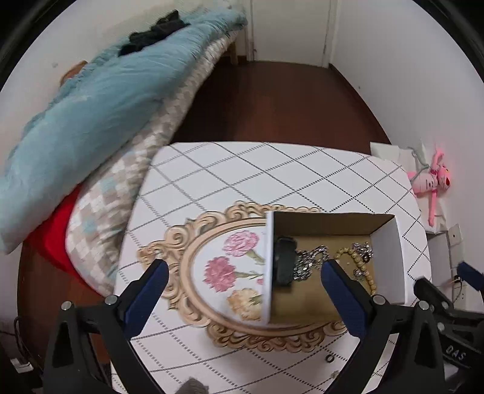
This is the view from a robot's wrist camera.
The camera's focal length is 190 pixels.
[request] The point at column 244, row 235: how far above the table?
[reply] around 0.0 centimetres
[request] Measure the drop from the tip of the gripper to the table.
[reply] around 11.4 centimetres
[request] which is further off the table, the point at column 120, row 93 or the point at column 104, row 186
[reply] the point at column 120, row 93
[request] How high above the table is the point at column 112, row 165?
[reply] around 2.6 centimetres
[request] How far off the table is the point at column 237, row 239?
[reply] around 0.0 centimetres
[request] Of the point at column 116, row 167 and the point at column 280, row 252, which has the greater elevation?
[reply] the point at column 280, row 252
